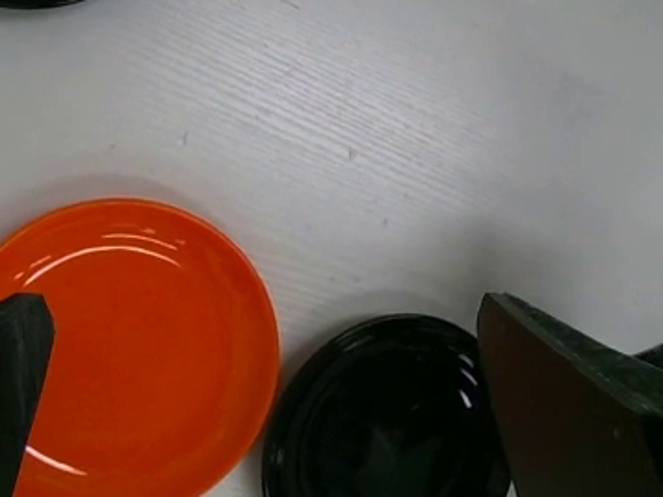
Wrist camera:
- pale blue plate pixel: No pale blue plate in view
- camera depth of the spot at pixel (571,67): 43.3 cm
- orange plate position in the image: (117,358)
- range to the spot at pixel (168,152): 34.5 cm
